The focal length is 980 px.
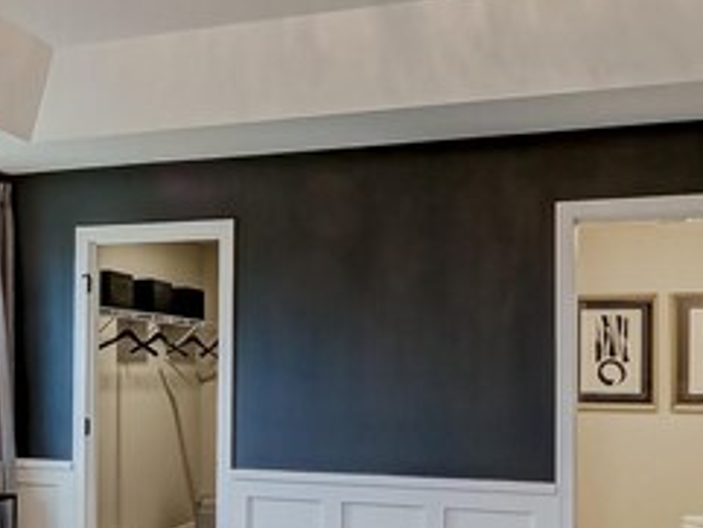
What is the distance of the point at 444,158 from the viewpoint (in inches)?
185

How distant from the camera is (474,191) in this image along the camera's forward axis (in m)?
4.64

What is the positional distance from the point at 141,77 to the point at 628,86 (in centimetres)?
198

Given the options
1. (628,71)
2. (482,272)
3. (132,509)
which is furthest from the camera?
(132,509)

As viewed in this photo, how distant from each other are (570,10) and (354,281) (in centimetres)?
155

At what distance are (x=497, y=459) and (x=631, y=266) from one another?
11.2 ft

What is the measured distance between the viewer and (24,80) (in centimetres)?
431

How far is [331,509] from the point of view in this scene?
4596 mm

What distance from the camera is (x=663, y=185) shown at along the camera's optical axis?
4430mm

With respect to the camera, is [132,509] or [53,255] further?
[132,509]

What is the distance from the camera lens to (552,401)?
4.42m

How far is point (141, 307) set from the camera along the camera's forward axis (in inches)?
255

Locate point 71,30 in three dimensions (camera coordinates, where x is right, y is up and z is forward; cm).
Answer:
(-117, 96, 411)

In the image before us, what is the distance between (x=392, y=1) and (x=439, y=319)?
4.74 feet

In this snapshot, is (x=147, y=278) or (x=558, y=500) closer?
(x=558, y=500)

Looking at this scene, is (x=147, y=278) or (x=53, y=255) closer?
(x=53, y=255)

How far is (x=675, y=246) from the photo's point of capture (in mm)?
7393

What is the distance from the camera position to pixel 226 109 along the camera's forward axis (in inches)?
167

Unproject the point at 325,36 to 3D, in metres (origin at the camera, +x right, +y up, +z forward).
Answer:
(-0.12, 0.89, 4.08)

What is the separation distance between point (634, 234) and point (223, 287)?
3.68 metres

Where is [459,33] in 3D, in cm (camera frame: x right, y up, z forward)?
(39, 86, 396)

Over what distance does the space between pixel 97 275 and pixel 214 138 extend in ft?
4.03

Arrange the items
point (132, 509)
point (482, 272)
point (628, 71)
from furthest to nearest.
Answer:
point (132, 509), point (482, 272), point (628, 71)
